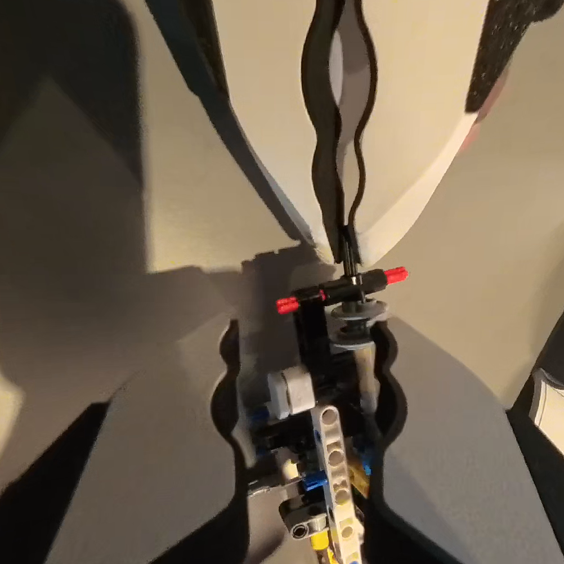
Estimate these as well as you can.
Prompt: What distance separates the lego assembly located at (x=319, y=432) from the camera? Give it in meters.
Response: The estimated depth of the lego assembly located at (x=319, y=432) from the camera is 0.145 m.

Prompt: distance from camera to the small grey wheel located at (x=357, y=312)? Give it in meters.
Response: In camera coordinates, the small grey wheel located at (x=357, y=312) has a depth of 0.144 m.

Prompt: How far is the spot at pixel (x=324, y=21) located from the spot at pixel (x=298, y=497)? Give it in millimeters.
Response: The real-world distance between the spot at pixel (x=324, y=21) and the spot at pixel (x=298, y=497) is approximately 149 mm.

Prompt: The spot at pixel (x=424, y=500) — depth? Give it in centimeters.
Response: The spot at pixel (x=424, y=500) lies at roughly 6.8 cm from the camera.

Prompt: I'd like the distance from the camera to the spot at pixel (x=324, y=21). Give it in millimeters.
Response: The spot at pixel (x=324, y=21) has a depth from the camera of 115 mm.

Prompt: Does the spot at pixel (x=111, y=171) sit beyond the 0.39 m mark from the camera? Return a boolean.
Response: false

